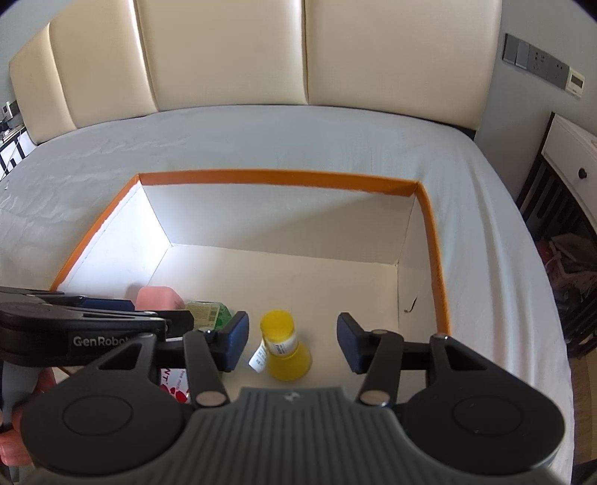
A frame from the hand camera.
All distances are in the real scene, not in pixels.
The distance separating pixel (383, 382) and pixel (382, 257) is roughly 233 mm.
distance from pixel (297, 55) to pixel (277, 185) is roughly 491 mm
A string stretched from pixel (435, 284) to pixel (76, 185) would measure 697 mm.
Seen from the camera, of pixel (307, 255) and pixel (435, 284) the further one is pixel (307, 255).
Measured from the camera, pixel (277, 185) is 242 mm away.
Comparing pixel (383, 382) and pixel (382, 257), the smaller distance from the camera belongs to pixel (383, 382).
Seen from the camera, pixel (297, 55) lies at a depth of 528 mm.
